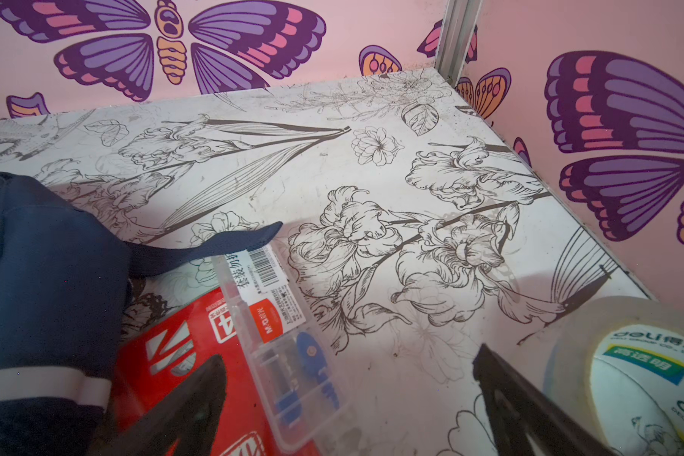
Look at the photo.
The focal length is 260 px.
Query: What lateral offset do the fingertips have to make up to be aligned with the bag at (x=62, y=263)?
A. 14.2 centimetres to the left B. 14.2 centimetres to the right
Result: A
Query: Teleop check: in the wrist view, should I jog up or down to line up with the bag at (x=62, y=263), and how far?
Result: 1.3 centimetres up
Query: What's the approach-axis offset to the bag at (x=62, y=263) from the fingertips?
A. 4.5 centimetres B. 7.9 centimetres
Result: A
